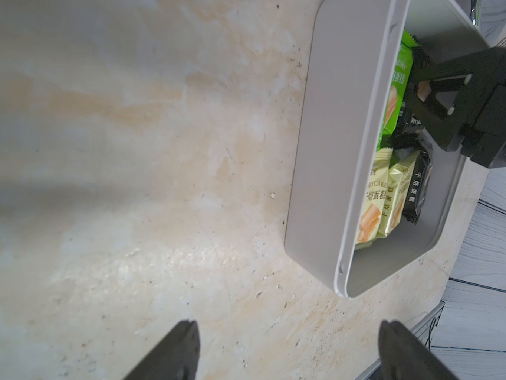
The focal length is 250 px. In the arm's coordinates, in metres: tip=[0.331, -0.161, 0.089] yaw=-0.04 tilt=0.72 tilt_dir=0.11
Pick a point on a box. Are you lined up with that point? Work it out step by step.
Box: pixel (333, 136)
Going straight down, the gripper lands at: (197, 237)
Gap right in the picture ≈ 0.077 m
Gap up in the picture ≈ 0.050 m
Picture right, in the arm's axes = (cos(yaw), sin(yaw)) = (cos(-0.04), sin(-0.04)) = (0.999, -0.040)
Picture up, in the arm's axes = (-sin(yaw), cos(yaw)) = (0.040, 0.999)
Move = gap right × picture right + gap up × picture up = 0.077 × (0.999, -0.040) + 0.050 × (0.040, 0.999) = (0.079, 0.047) m
Goal = tip + move = (0.331, -0.161) + (0.079, 0.047) = (0.410, -0.114) m
Length of the move = √(0.079² + 0.047²) = 0.092 m
Lined up (within 0.02 m)? 0.092 ≥ 0.02, so no
